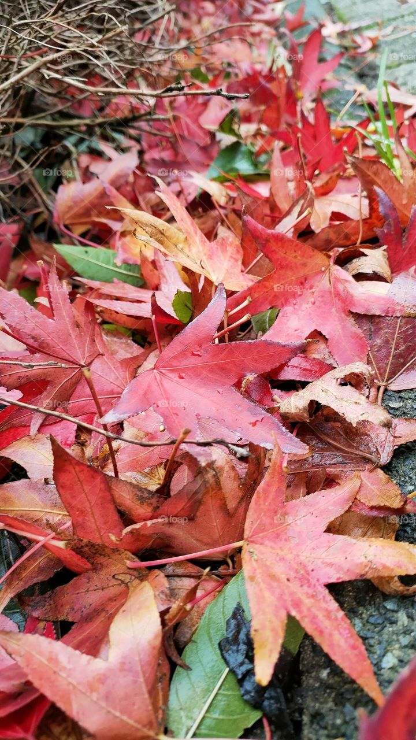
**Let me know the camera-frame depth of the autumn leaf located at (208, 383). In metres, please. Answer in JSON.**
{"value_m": 0.366}

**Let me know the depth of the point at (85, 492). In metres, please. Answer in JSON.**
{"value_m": 0.328}

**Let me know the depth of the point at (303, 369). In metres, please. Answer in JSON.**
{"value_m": 0.410}

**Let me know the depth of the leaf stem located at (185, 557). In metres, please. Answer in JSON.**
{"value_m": 0.326}

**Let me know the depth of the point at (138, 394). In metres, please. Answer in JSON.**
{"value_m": 0.355}

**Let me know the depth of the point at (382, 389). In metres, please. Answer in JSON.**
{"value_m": 0.415}

